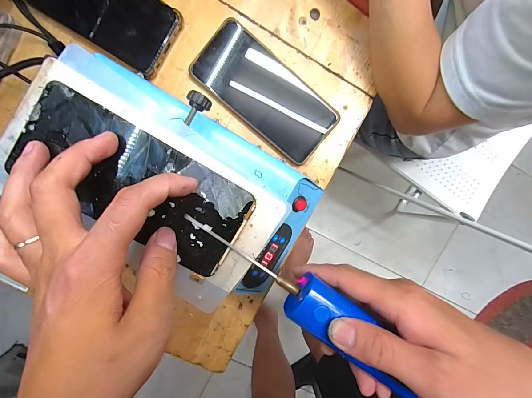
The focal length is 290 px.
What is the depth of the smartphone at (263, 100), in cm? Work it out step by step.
Edge pixels: (207, 43), (322, 140)
Physical span across the line of sight: about 16.9 cm
Apparent span = sqrt((322 - 207)^2 + (140 - 43)^2) = 150 px
Distance from the camera = focal length * physical span / apparent span = 290 * 16.9 / 150 = 32.7 cm
